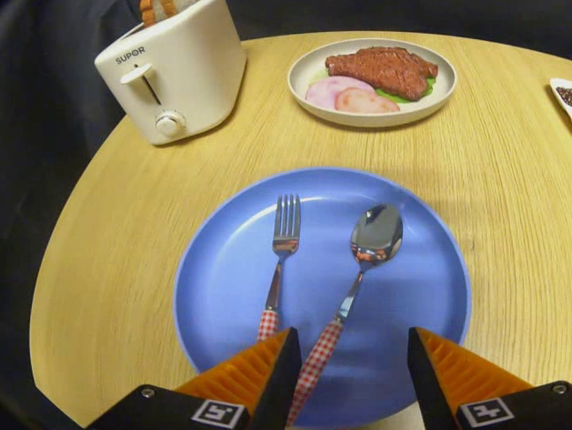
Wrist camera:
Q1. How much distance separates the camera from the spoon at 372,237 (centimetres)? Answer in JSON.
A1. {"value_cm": 20.5}

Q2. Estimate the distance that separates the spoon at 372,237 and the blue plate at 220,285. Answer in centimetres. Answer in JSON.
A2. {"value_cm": 12.3}

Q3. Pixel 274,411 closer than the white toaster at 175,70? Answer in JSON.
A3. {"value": true}

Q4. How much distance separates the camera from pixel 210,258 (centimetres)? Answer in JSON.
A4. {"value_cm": 23.3}

